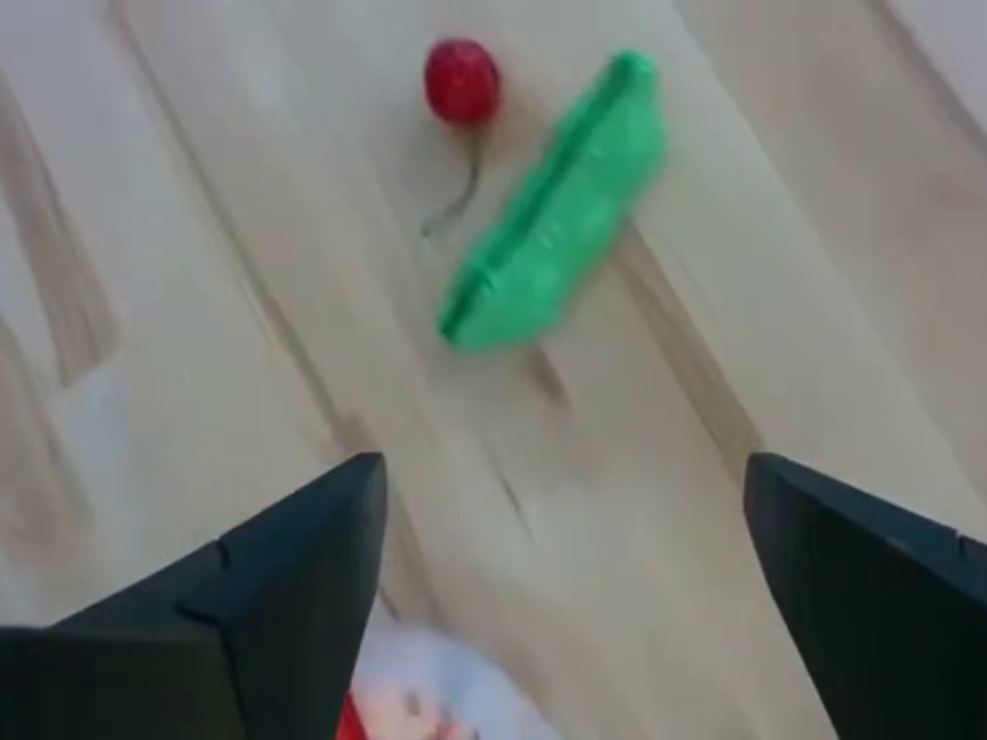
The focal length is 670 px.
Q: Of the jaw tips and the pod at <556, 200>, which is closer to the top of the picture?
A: the pod at <556, 200>
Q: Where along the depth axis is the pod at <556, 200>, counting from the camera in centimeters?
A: about 19.0 centimetres
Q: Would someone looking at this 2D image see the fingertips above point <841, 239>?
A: no
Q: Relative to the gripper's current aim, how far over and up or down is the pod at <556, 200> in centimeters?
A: 0.1 centimetres left and 3.2 centimetres up
